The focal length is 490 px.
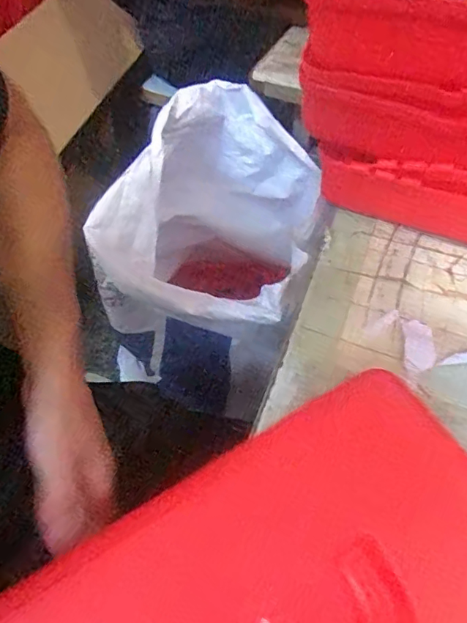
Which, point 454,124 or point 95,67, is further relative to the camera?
point 95,67

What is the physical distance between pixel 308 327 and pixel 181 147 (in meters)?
0.41

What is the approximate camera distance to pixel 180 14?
102.0 centimetres

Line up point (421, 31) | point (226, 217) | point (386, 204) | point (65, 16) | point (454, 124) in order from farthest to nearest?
point (65, 16) → point (226, 217) → point (386, 204) → point (454, 124) → point (421, 31)

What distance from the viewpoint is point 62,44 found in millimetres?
1095

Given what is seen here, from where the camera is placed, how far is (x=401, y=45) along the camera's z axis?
1.264ft

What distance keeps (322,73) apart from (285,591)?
16.28 inches

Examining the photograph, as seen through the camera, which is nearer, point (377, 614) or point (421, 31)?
point (377, 614)

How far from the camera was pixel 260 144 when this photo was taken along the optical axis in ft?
2.52

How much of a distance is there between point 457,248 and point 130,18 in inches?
37.63

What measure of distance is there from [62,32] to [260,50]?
18.28 inches

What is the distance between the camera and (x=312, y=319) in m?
0.48

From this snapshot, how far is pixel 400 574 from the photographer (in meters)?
0.28

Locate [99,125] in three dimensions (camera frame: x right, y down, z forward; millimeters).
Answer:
(-299, -415, 1105)

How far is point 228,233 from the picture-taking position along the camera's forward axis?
86.5 centimetres

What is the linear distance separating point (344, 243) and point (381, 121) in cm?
13.5

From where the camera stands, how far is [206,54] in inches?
41.30

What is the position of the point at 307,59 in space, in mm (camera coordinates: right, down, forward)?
(68, -229, 449)

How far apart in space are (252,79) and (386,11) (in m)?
0.37

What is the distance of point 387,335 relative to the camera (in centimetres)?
46.1

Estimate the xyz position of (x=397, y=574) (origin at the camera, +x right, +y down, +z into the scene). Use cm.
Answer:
(9.2, 14.8, 27.8)

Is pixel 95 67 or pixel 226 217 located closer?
pixel 226 217

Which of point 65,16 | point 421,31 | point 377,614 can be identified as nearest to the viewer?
point 377,614
